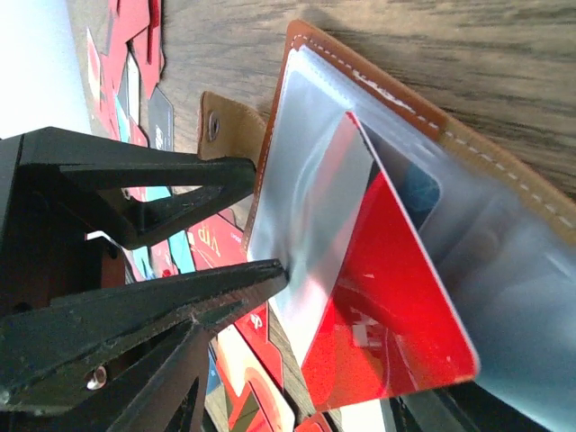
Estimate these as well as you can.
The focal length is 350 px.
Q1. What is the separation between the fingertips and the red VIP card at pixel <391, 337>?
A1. 3 centimeters.

